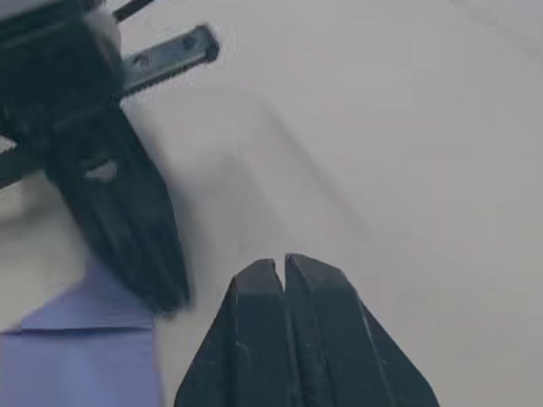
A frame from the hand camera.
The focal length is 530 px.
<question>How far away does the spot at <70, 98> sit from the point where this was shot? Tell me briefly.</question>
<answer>The spot at <70, 98> sits 0.161 m from the camera.</answer>
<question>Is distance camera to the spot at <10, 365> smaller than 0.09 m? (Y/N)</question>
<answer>N</answer>
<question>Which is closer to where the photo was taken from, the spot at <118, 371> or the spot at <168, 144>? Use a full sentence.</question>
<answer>Comparing how far the spot at <118, 371> and the spot at <168, 144> are from the camera, the nearer is the spot at <118, 371>.</answer>
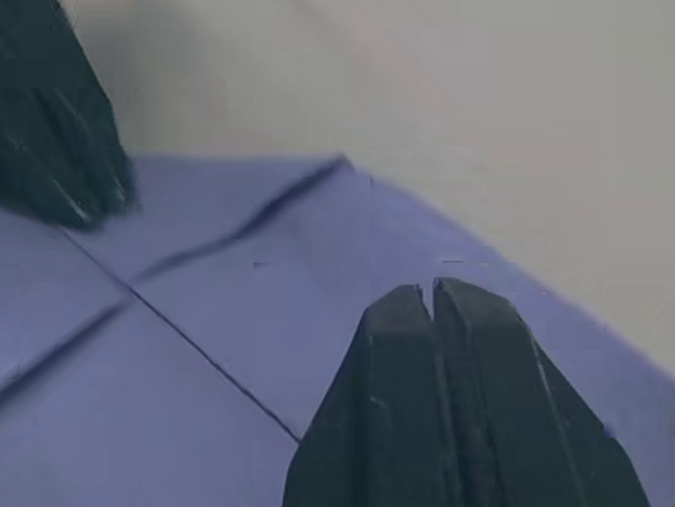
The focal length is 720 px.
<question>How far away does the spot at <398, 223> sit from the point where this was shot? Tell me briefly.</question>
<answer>The spot at <398, 223> sits 0.130 m from the camera.</answer>
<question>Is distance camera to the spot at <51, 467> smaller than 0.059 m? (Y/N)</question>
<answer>N</answer>
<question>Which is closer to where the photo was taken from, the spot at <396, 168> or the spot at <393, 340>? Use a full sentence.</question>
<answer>Comparing how far the spot at <396, 168> and the spot at <393, 340> are from the camera, the nearer is the spot at <393, 340>.</answer>
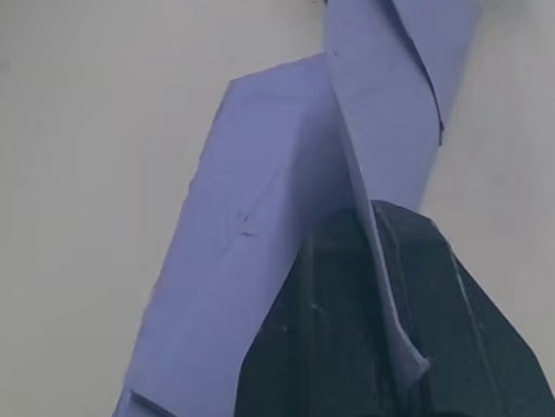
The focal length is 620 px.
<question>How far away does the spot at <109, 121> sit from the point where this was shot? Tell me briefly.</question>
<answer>The spot at <109, 121> sits 0.113 m from the camera.</answer>
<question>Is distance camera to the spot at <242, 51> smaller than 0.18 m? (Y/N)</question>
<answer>Y</answer>
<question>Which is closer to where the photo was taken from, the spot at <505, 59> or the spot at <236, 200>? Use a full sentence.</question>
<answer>Comparing how far the spot at <505, 59> and the spot at <236, 200> are from the camera, the nearer is the spot at <236, 200>.</answer>
